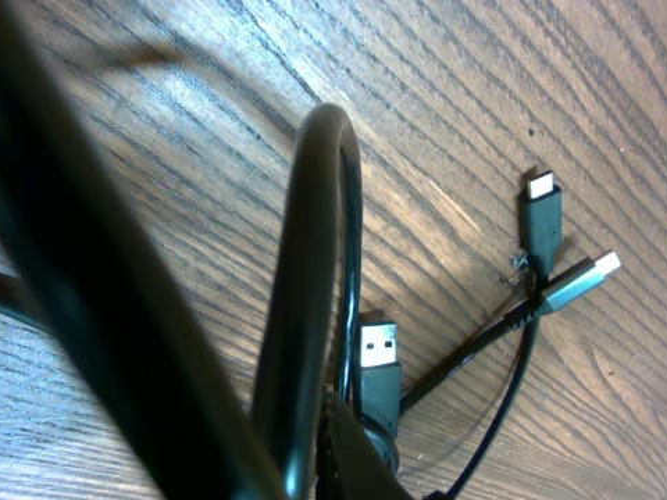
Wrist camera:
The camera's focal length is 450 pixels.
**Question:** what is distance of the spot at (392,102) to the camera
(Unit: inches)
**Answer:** ~4.4 in

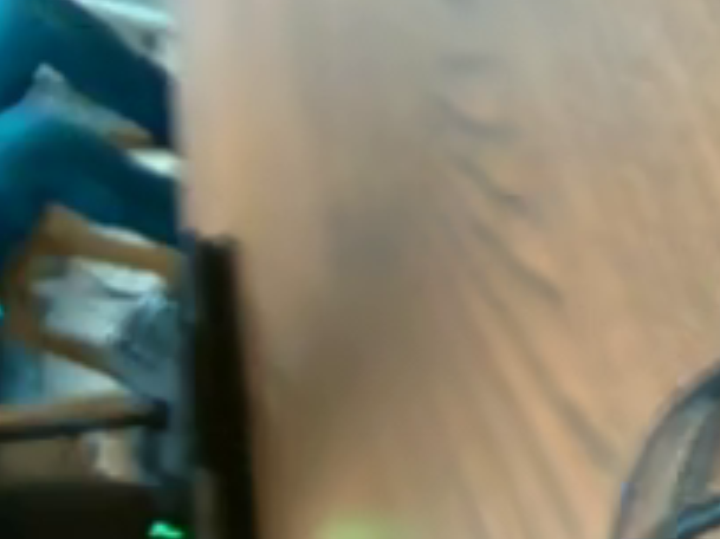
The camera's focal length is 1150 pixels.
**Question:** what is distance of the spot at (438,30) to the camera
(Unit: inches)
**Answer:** ~15.2 in

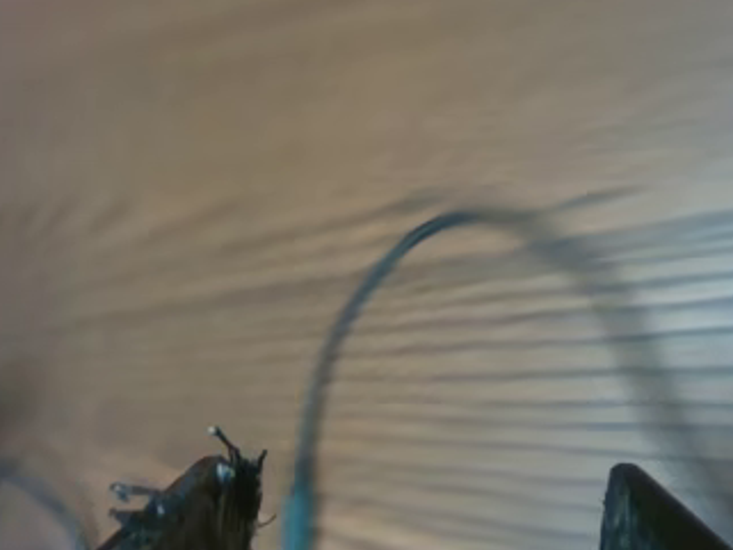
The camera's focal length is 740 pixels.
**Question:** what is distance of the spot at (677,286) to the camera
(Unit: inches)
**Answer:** ~8.7 in

